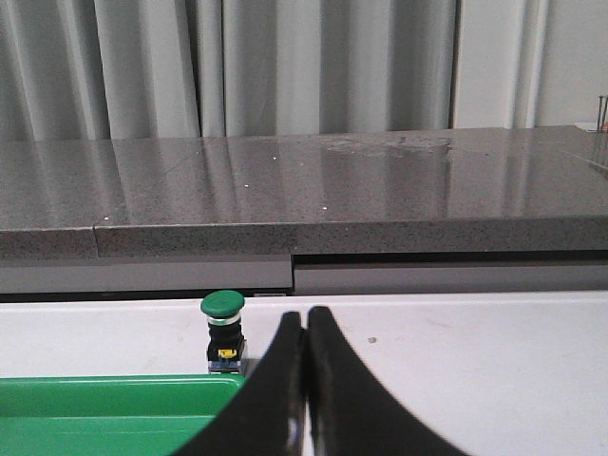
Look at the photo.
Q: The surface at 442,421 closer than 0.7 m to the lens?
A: Yes.
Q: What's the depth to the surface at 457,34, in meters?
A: About 1.067 m.
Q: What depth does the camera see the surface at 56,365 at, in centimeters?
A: About 46.3 cm.
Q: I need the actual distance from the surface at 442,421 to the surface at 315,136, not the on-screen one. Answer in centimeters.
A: About 81.7 cm.
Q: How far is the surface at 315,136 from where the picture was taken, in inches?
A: About 43.6 in.
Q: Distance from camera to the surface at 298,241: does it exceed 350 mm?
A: Yes.
